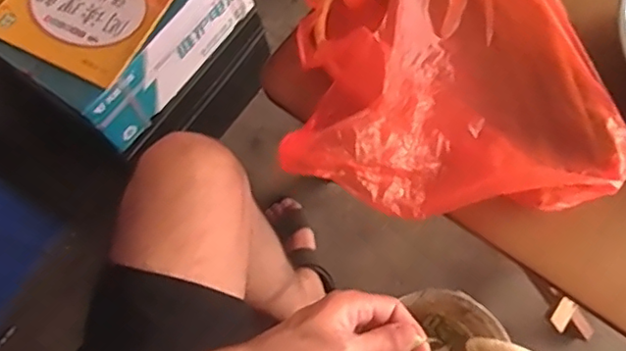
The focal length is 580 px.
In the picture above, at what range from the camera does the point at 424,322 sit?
0.908 meters

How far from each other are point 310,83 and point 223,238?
0.587 ft

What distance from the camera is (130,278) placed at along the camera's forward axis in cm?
54.5

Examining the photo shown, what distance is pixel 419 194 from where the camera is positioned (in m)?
0.504

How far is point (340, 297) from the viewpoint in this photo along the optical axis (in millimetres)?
438

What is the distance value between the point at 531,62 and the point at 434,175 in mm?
133

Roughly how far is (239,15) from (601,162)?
0.620m

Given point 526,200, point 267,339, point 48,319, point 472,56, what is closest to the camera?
point 267,339

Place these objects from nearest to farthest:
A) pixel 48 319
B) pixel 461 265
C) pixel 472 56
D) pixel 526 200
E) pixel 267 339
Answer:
pixel 267 339
pixel 526 200
pixel 472 56
pixel 461 265
pixel 48 319

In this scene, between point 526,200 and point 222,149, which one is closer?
point 526,200

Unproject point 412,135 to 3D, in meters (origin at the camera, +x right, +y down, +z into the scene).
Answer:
(0.090, -0.036, 0.515)

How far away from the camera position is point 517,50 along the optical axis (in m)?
0.514

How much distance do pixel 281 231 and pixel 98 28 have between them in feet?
1.434

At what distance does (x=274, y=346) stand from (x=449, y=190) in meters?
0.196

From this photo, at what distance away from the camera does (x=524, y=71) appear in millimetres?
512

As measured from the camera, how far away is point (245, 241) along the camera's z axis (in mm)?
574

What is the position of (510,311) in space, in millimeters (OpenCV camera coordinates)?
(326, 221, 958)

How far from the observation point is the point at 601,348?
92.1 cm

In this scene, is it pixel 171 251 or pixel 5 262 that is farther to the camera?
pixel 5 262

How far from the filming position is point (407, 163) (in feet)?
1.653

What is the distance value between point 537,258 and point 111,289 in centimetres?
38.6

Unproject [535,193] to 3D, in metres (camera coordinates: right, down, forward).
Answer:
(0.181, 0.014, 0.468)

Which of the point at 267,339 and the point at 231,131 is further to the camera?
the point at 231,131
